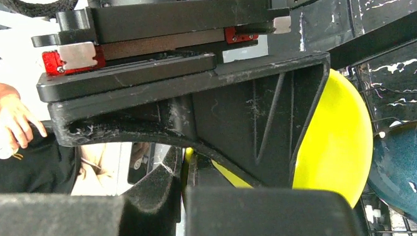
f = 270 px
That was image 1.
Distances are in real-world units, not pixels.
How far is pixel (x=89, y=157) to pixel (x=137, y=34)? 881 millimetres.
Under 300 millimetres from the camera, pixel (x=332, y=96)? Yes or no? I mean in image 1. Yes.
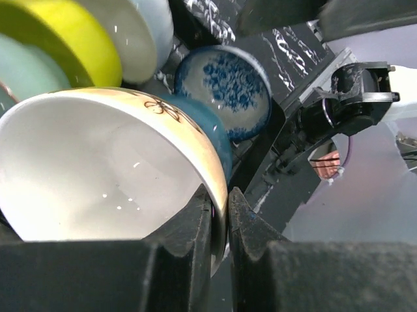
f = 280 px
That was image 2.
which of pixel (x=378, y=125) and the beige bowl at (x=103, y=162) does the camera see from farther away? Pixel (x=378, y=125).
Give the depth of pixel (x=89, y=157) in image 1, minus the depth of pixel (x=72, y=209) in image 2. 715 millimetres.
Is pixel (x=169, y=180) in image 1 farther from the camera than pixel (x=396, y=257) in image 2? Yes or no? Yes.
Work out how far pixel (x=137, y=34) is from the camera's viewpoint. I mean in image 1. 84 millimetres.
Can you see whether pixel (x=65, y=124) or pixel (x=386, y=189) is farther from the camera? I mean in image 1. Pixel (x=386, y=189).
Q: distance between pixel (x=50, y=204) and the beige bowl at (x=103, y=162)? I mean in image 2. 34 millimetres.
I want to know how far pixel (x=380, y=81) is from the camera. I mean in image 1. 305 millimetres.
